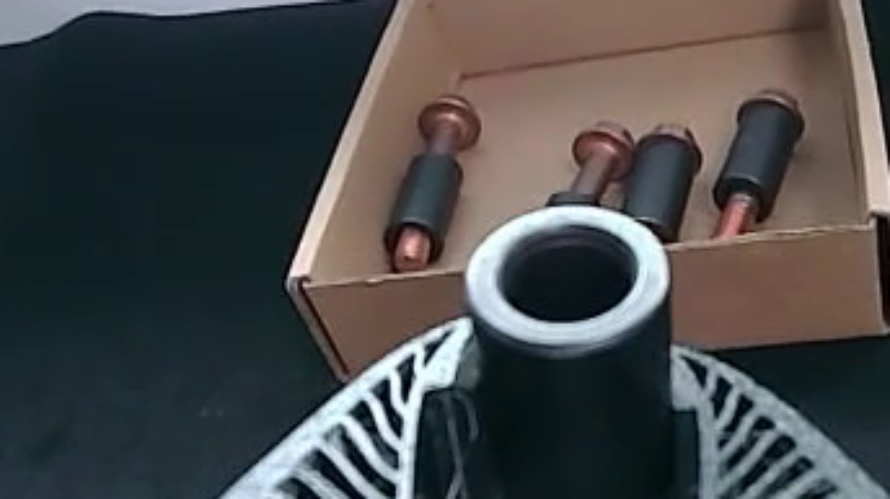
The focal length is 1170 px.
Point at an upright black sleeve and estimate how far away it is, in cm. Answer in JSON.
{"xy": [573, 440], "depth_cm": 11.7}
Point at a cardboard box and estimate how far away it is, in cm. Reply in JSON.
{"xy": [787, 293], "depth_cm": 29.3}
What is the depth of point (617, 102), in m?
0.407
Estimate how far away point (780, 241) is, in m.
0.282
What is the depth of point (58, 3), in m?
0.528
